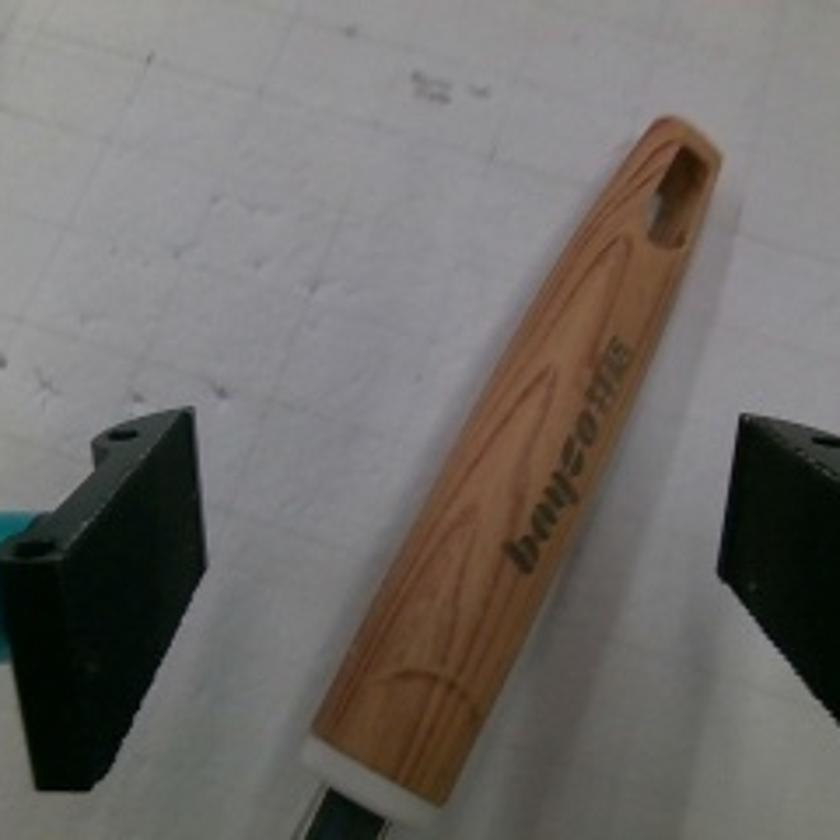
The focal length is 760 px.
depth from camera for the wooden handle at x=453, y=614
4.0 inches
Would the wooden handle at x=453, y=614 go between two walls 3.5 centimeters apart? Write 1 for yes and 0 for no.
1
